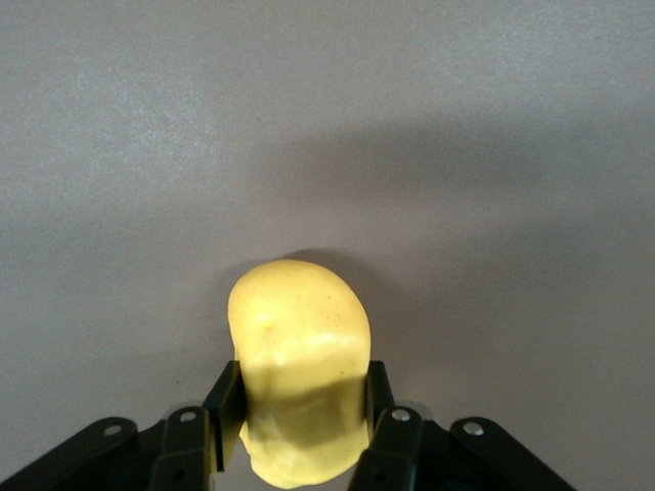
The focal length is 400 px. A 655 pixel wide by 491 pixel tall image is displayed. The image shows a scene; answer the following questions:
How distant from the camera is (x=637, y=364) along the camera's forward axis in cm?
19.1

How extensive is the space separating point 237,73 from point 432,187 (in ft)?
0.298

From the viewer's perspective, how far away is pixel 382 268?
176 millimetres

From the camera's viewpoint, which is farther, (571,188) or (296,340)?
(571,188)

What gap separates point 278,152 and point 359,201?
0.039m

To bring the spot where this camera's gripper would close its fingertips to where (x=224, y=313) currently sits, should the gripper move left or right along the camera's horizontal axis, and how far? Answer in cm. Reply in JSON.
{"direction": "left", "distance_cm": 3.7}

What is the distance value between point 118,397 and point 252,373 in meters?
0.091

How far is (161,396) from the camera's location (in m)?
0.188

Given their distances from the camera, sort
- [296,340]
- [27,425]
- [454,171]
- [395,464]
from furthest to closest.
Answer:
[27,425]
[454,171]
[296,340]
[395,464]

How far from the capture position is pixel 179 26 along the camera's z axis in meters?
0.149

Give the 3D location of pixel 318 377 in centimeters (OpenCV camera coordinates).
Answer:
(-0.4, 4.6, 14.1)

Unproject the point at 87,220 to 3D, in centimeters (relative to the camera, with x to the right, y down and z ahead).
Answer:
(-10.3, -1.2, 16.7)

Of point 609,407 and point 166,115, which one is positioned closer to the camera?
point 166,115

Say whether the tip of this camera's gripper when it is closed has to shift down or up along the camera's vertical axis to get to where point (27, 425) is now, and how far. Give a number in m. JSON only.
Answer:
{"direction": "down", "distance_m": 0.023}

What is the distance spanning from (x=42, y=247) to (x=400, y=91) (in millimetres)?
164

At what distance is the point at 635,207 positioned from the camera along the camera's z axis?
0.562 ft

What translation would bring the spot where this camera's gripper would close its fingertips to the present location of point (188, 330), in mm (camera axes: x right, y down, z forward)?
(-54, -25, 16)

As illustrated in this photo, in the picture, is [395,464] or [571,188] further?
[571,188]

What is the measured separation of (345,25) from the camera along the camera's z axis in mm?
150

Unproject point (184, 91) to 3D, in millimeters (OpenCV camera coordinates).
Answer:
(-57, -62, 155)

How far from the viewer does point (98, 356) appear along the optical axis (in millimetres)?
182

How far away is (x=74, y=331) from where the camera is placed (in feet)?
0.587

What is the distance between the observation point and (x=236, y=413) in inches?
5.60

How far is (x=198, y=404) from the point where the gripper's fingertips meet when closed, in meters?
0.056

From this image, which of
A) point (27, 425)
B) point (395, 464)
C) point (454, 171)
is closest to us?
point (395, 464)

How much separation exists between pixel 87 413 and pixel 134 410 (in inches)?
0.90
